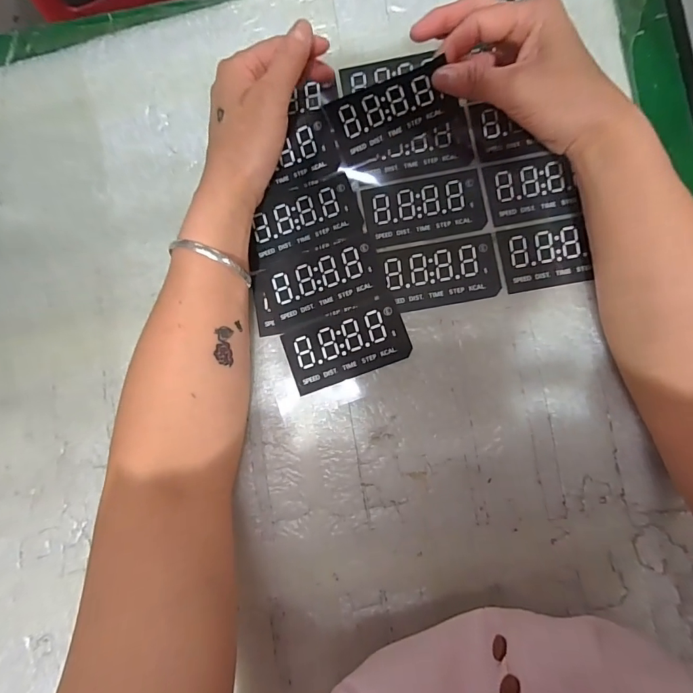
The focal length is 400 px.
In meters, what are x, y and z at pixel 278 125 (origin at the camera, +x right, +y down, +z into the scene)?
(-0.044, -0.143, 0.261)

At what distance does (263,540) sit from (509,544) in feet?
0.584

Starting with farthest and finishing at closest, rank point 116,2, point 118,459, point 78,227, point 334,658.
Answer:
point 116,2 → point 78,227 → point 334,658 → point 118,459

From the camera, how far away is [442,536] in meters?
0.292

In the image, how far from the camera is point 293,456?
302 mm

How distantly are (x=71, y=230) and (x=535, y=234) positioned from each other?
0.372 m

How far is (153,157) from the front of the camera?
0.332m

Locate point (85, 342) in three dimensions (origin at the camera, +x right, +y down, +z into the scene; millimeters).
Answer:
(-207, -3, 320)

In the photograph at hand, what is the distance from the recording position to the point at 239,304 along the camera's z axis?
280 mm

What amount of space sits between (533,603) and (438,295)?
22.6 centimetres

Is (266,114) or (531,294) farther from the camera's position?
(531,294)

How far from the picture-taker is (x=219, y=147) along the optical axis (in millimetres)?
263

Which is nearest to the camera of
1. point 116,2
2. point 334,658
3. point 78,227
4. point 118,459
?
point 118,459

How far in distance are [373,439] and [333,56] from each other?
1.015 feet

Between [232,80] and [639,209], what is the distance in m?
0.269

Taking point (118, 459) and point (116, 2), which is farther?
point (116, 2)

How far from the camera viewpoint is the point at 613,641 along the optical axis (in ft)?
0.670

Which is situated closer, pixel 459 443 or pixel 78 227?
pixel 459 443

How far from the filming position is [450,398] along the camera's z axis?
0.300 meters

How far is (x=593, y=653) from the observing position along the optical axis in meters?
0.195

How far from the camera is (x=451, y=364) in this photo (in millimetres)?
301

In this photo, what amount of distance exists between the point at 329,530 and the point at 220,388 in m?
0.132

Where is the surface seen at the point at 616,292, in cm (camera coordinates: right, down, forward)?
(18.2, -3.6, 27.2)
